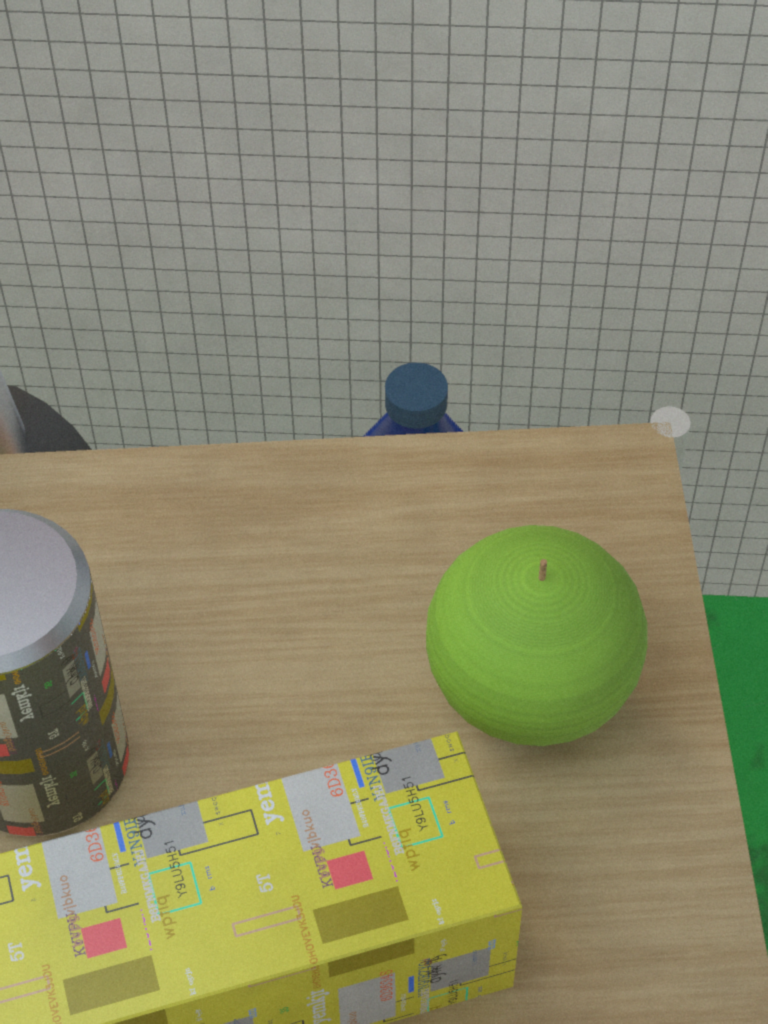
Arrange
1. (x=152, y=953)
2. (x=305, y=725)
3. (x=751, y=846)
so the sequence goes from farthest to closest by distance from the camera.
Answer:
1. (x=751, y=846)
2. (x=305, y=725)
3. (x=152, y=953)

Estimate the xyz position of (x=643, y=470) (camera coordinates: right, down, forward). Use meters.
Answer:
(0.109, -0.017, 0.824)

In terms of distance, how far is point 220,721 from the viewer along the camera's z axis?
0.755m

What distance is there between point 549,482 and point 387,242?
0.576 meters

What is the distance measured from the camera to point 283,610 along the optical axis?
0.784 meters

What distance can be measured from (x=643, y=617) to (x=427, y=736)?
9.7cm

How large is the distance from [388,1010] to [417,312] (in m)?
0.813

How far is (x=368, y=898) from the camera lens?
638mm

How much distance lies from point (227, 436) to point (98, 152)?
1.013ft

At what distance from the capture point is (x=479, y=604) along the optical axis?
702 mm

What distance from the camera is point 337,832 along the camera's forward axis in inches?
25.68

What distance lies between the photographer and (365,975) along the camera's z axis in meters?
0.644

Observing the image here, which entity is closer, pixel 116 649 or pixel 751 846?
pixel 116 649

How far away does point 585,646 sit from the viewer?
0.694m

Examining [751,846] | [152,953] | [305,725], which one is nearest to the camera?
[152,953]

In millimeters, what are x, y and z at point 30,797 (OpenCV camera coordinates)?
(-125, 101, 697)

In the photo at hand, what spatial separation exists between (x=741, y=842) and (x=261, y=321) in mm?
795

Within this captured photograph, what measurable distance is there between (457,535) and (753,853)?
321mm

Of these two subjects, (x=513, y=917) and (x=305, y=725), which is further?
(x=305, y=725)

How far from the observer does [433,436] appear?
83.6 centimetres

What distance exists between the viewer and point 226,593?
0.789 metres

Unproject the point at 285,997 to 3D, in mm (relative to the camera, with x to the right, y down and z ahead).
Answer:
(-32, 158, 639)
